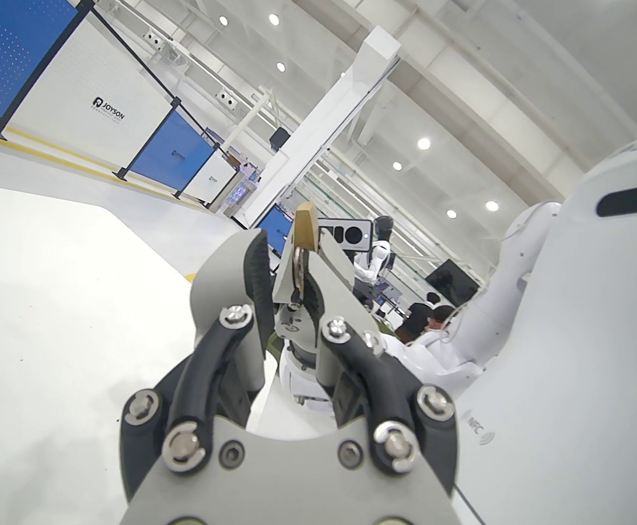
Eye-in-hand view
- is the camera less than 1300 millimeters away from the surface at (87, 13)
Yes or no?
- No.
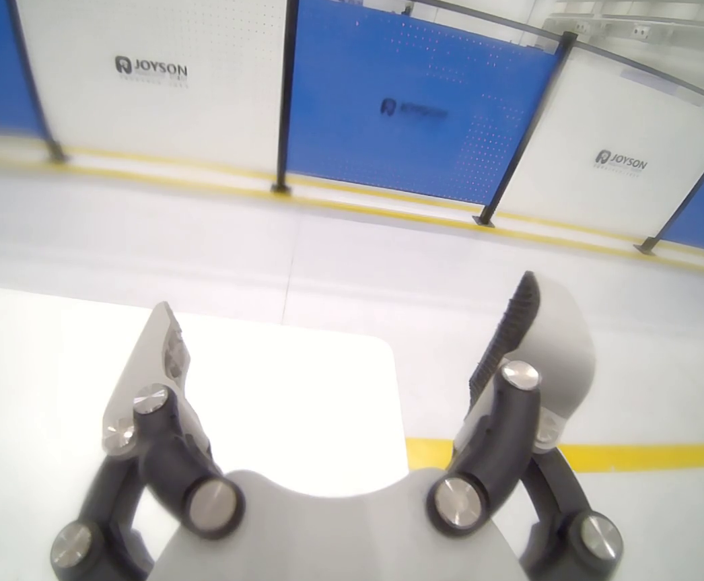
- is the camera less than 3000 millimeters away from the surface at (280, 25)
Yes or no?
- Yes.
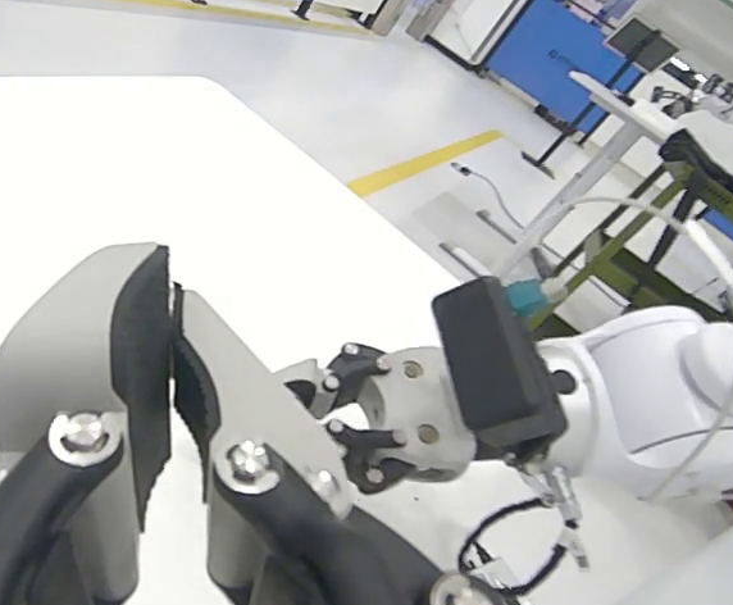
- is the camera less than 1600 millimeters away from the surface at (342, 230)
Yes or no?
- Yes.
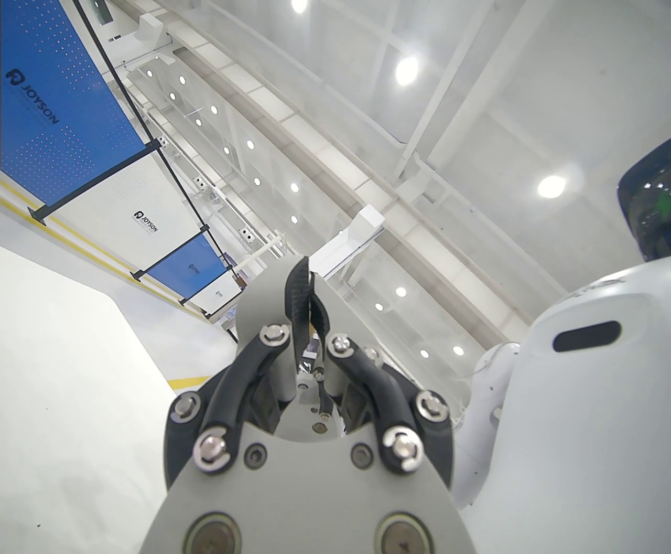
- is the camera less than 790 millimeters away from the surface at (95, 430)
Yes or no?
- Yes.
